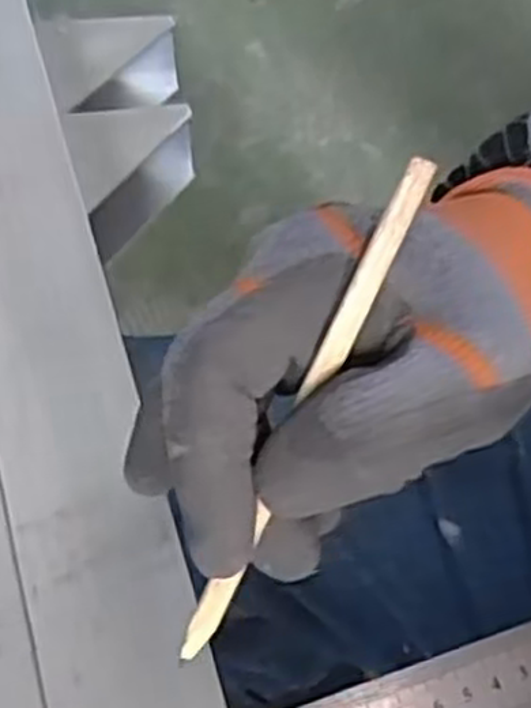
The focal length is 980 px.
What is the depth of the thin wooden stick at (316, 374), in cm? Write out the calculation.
Edges: (426, 159), (183, 662)
Real size ≈ 14.6 cm
Size in pixels = √((426 − 183)² + (662 − 159)²) = 559 px
Depth = focal length × real size ÷ size in pixels = 980 × 14.6 ÷ 559 = 25.6 cm
